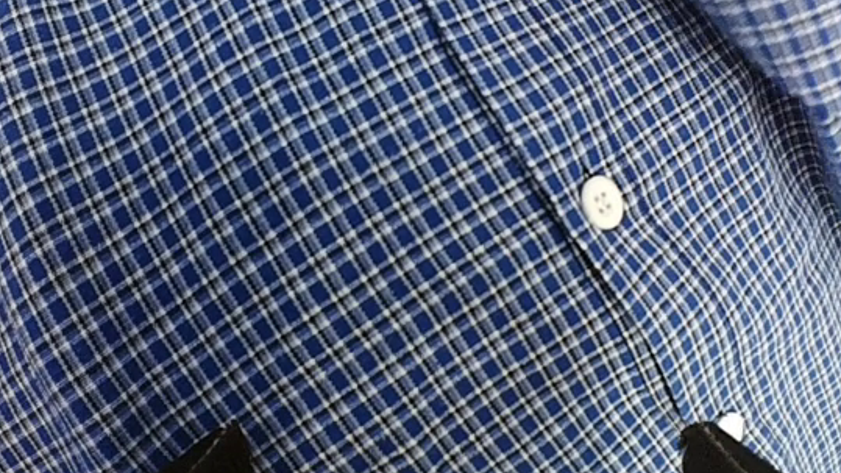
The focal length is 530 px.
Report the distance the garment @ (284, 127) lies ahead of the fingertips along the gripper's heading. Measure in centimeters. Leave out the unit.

4

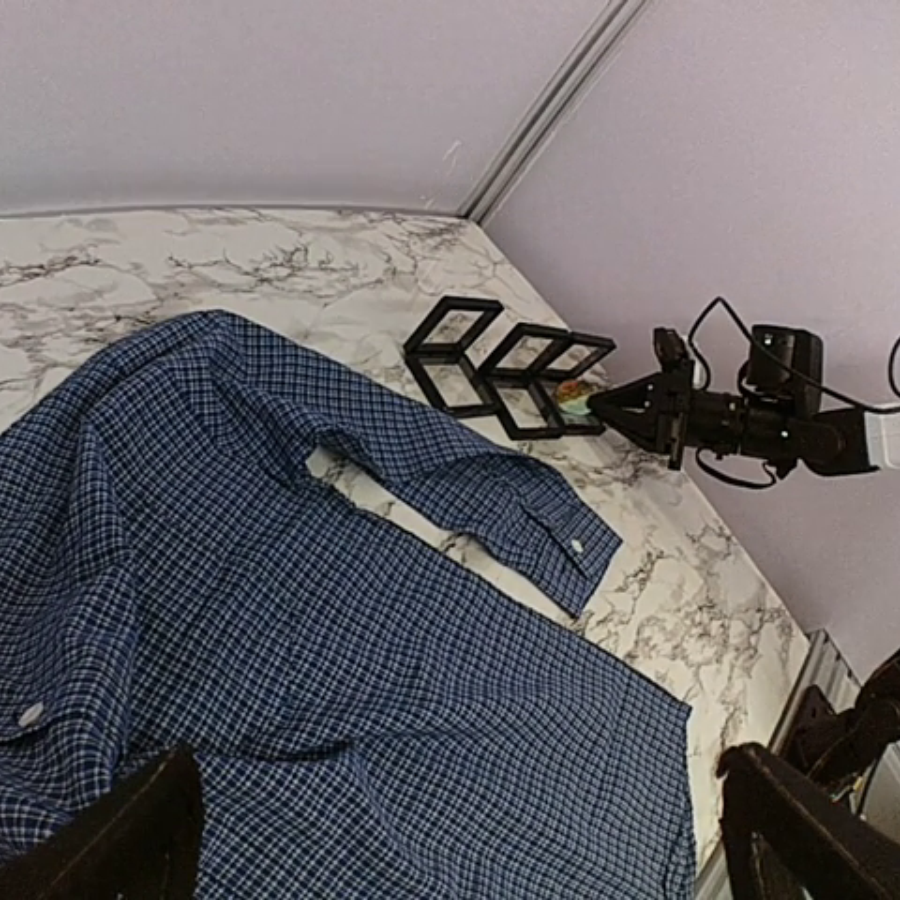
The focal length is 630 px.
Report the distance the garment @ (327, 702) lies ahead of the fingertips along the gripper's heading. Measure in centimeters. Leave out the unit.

18

